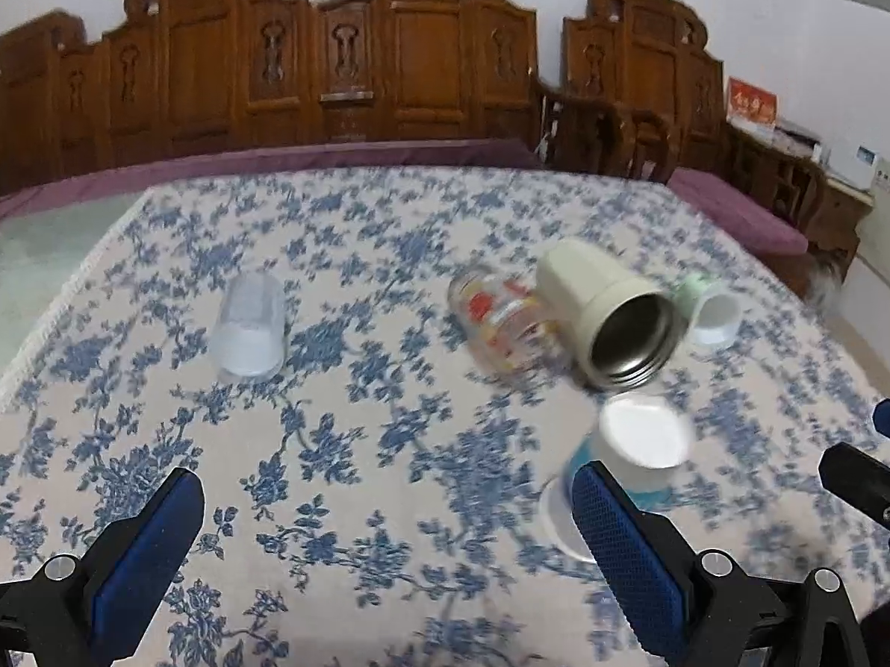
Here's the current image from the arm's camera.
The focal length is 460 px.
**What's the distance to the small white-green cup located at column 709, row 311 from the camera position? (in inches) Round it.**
15

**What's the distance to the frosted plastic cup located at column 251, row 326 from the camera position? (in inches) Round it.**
13

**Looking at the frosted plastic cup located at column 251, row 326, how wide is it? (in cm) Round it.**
5

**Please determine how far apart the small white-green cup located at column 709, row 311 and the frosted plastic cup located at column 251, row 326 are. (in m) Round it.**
0.42

